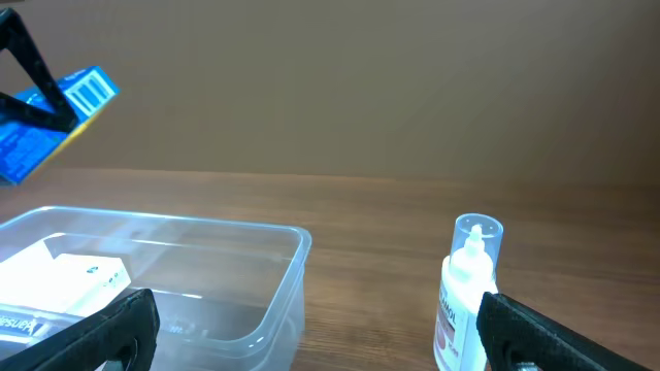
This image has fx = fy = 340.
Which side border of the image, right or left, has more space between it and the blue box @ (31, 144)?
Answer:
Right.
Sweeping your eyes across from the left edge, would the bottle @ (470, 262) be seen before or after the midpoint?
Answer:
After.
